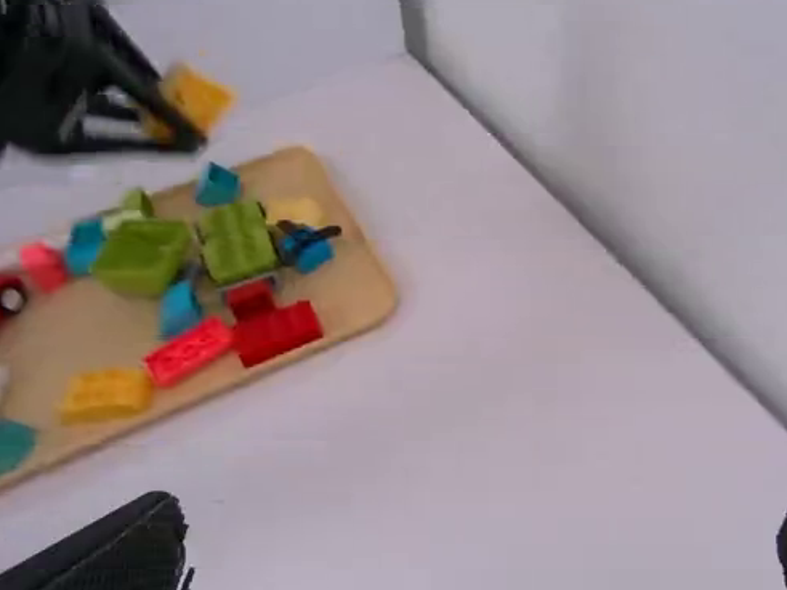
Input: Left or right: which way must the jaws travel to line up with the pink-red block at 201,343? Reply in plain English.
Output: To center on the pink-red block at 201,343, the arm must translate left.
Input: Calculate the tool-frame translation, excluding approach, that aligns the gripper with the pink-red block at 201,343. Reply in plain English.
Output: To line the gripper up with the pink-red block at 201,343 in its own frame, it should move 0.221 metres left and 0.174 metres down.
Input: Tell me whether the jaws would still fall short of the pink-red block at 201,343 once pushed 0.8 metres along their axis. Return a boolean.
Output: False
